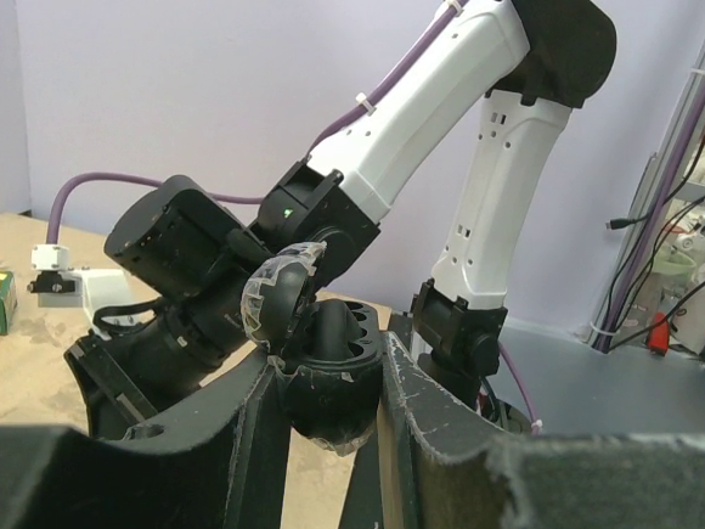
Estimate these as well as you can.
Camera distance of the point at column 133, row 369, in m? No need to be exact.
It's roughly 0.32 meters from the lens.

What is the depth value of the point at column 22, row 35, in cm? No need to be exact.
Close to 78 centimeters.

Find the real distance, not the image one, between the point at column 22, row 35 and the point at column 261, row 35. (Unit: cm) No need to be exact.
About 42 centimeters, straight-line.

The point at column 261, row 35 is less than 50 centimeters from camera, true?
no

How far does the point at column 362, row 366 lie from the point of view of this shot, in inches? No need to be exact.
Around 4 inches.

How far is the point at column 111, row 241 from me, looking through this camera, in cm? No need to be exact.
Estimated at 29 centimeters.

